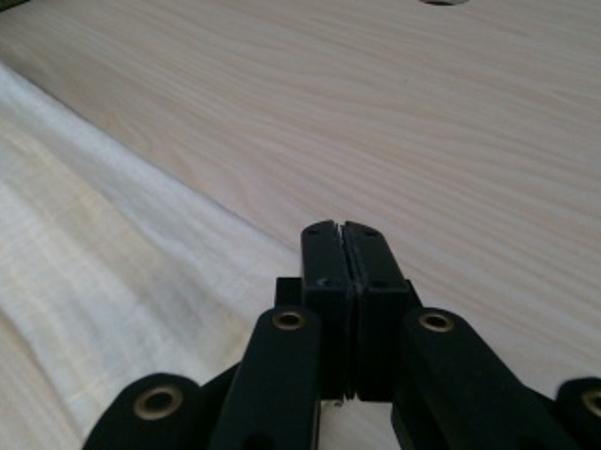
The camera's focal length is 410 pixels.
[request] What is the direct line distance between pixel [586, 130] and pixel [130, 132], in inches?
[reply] roughly 10.0 inches
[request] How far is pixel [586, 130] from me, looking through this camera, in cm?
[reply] roughly 21.9 centimeters
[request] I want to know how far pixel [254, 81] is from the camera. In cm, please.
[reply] roughly 26.3 centimeters
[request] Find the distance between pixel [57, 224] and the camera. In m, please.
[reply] roughly 0.195 meters
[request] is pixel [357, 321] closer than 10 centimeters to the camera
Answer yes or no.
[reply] yes
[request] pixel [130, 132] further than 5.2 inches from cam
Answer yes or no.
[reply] yes
